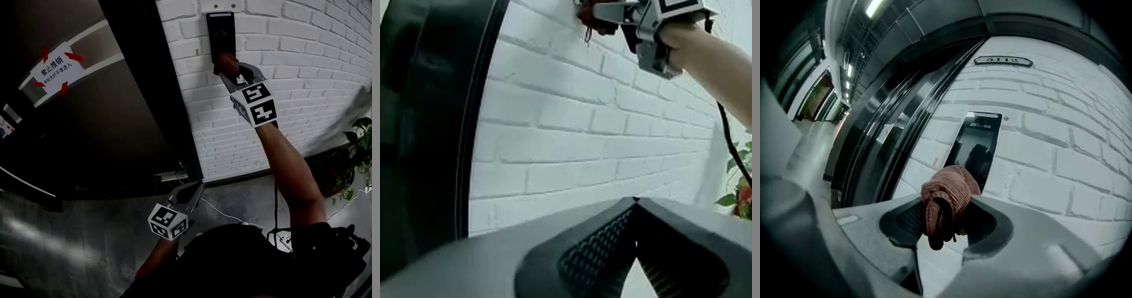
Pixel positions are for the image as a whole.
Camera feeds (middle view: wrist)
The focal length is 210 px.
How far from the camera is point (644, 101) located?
557 millimetres

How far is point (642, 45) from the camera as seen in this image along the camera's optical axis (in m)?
0.28

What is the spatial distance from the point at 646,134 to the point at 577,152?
262 mm

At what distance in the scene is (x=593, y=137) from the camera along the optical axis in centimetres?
48.1

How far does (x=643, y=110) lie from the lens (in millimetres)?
565

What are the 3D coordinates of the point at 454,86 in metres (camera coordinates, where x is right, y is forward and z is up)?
(-0.147, 0.263, 0.072)

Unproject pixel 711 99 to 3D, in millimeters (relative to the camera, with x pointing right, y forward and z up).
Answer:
(770, 913, 246)

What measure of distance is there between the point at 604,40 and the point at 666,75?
0.661 feet

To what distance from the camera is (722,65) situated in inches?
7.75

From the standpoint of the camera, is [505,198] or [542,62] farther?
[505,198]

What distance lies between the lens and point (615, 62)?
0.45m

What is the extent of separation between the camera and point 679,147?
774 mm

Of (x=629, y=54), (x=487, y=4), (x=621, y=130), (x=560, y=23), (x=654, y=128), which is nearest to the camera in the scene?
(x=487, y=4)

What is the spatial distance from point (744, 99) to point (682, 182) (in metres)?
0.80

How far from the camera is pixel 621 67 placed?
1.533ft

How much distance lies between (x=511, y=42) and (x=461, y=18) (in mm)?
95

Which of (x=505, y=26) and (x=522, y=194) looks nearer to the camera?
(x=505, y=26)
